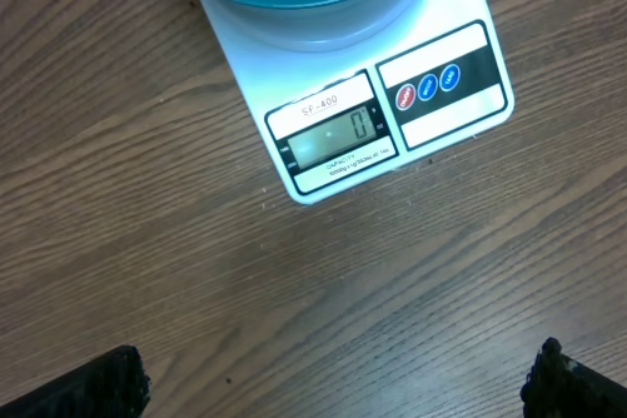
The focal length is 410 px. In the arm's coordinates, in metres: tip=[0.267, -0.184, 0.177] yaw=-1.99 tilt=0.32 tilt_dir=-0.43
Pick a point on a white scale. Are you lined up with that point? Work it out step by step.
White scale: pixel (372, 94)
Going straight down, the gripper lands at: (341, 238)
Offset right in the image ≈ 0.017 m
Offset up in the image ≈ 0.091 m
Image right, in the arm's axes = (cos(yaw), sin(yaw)) = (cos(-1.99), sin(-1.99)) = (-0.407, -0.913)
Image up, in the arm's axes = (-sin(yaw), cos(yaw)) = (0.913, -0.407)
Move = offset right × image right + offset up × image up = 0.017 × (-0.407, -0.913) + 0.091 × (0.913, -0.407) = (0.076, -0.053) m
Target = tip + move = (0.267, -0.184) + (0.076, -0.053) = (0.343, -0.237) m
Length of the move = √(0.076² + (-0.053)²) = 0.093 m
Lined up (within 0.02 m)? 0.093 ≥ 0.02, so no
